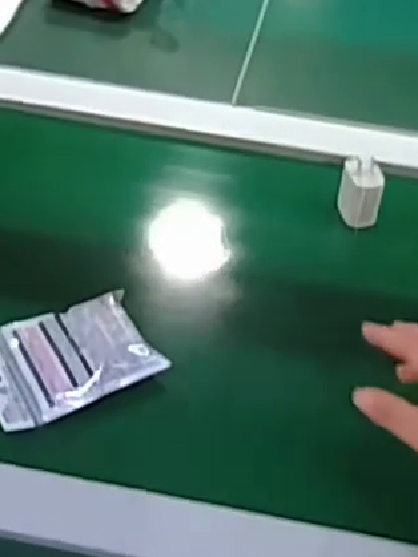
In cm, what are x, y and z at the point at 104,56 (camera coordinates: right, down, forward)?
(-11.1, -23.2, 93.9)

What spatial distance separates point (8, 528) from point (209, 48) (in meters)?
0.599

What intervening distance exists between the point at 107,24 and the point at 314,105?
245 mm

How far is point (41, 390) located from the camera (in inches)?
24.30

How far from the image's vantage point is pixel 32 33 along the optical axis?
939mm

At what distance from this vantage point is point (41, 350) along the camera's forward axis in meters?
0.640

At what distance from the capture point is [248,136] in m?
0.837

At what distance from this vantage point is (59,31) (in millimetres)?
949

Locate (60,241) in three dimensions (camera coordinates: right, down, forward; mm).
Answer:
(-251, -59, 1444)

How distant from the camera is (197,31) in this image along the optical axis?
3.218 feet

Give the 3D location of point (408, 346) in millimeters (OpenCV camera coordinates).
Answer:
(124, 43, 517)

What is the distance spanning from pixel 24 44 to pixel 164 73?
14.8cm

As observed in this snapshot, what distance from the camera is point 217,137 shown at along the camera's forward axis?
848mm

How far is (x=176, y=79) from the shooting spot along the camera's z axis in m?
0.933

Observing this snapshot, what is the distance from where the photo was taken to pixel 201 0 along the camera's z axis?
1027 millimetres
